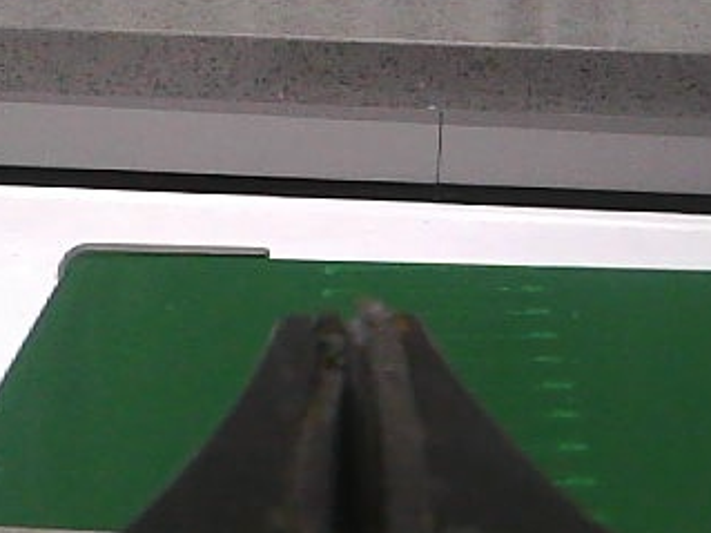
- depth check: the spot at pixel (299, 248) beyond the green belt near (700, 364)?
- yes
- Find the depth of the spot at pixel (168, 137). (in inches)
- 24.8in
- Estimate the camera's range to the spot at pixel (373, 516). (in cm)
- 9.2cm
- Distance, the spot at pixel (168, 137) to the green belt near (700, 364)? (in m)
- 0.362m
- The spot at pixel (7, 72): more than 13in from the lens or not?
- yes
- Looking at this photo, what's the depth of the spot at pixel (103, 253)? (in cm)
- 42.3cm
